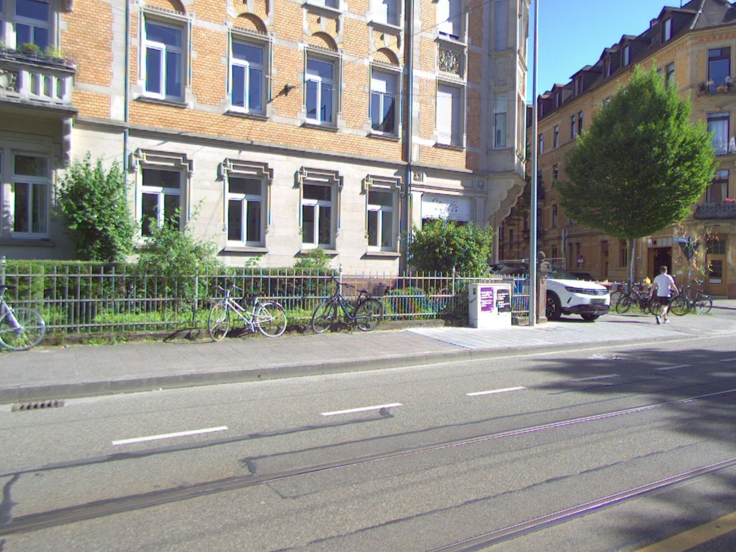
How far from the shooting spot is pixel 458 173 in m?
20.6

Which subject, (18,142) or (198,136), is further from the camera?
(198,136)

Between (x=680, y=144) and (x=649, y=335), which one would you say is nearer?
(x=649, y=335)

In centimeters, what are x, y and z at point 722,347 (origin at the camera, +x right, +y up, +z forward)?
(704, -135, 1063)

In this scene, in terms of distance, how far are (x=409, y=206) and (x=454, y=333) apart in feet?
29.6

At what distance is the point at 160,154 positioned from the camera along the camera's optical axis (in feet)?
50.4

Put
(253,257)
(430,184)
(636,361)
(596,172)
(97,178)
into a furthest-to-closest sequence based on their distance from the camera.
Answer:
(596,172) > (430,184) > (253,257) > (97,178) > (636,361)

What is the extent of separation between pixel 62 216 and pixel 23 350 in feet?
22.7

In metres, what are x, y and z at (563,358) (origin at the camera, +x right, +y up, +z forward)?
(3.37, -1.36, 9.24)

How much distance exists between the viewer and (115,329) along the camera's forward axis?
30.7 ft

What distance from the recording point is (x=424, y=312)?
1300 cm

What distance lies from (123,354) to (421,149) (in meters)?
14.0

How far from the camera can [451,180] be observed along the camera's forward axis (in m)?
20.5

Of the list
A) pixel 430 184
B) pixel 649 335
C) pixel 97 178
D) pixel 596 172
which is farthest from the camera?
pixel 596 172

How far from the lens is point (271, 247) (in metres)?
17.1

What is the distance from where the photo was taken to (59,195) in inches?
551

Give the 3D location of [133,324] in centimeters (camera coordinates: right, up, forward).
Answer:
(-436, -87, 1004)

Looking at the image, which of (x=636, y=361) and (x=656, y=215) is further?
(x=656, y=215)

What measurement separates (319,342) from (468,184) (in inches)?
511

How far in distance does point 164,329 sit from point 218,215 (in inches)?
278

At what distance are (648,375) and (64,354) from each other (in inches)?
331

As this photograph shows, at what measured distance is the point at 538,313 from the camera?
1445 centimetres

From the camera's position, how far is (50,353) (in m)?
7.96
